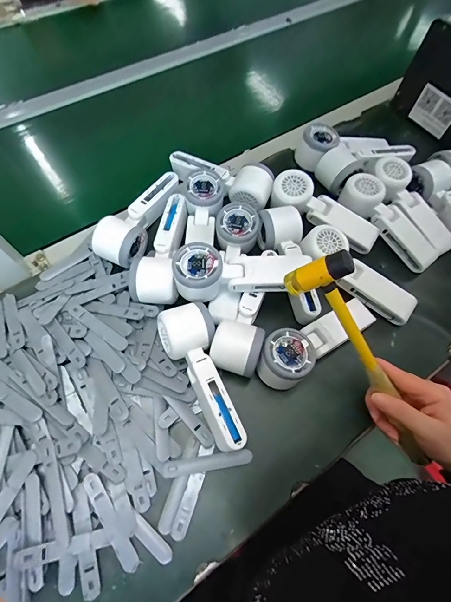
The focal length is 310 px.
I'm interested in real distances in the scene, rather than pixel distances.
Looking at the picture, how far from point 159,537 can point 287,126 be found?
1.137m

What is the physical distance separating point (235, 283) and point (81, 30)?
113.2 centimetres

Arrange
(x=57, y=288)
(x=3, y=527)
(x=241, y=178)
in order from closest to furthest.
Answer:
(x=3, y=527) < (x=57, y=288) < (x=241, y=178)

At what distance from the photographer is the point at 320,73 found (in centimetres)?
77.5

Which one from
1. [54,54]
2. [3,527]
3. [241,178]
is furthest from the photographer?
[54,54]

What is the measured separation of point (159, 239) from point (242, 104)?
98.7 centimetres

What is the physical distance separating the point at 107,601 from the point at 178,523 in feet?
0.282

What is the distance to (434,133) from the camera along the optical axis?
1.922 feet

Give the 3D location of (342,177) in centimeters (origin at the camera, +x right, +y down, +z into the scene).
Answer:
(18.0, -19.0, 48.6)

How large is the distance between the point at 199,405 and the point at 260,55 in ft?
3.479

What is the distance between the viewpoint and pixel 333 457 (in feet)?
1.137

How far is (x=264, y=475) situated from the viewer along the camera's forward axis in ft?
1.105

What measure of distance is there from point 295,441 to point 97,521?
21.8 cm

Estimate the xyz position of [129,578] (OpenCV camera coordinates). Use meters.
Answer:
(-0.090, 0.261, 0.296)

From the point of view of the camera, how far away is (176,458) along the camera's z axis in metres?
0.336

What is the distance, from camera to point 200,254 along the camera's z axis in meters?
0.370

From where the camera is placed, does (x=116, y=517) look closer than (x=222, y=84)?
Yes

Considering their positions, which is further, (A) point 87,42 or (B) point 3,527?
(A) point 87,42

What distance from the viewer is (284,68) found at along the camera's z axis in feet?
2.868

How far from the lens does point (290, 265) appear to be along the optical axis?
387 mm

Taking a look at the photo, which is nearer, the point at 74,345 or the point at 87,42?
the point at 74,345

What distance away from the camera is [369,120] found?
60.5 centimetres

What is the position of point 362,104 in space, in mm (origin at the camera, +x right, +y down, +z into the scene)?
(307, -441, 707)
